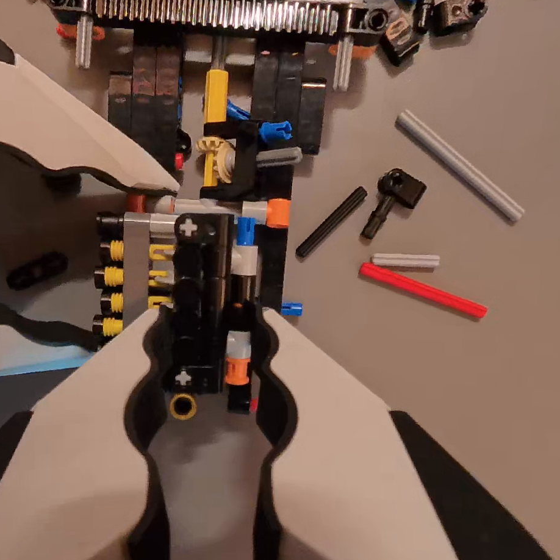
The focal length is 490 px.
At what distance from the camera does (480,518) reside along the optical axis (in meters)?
0.07

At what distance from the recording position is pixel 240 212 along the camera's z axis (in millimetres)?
171

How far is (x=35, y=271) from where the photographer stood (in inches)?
6.84

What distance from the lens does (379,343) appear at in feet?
0.62

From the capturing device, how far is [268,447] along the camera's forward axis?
0.609ft

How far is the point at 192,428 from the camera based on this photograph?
0.599ft

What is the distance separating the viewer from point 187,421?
0.18 m

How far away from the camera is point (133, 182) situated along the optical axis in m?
0.15
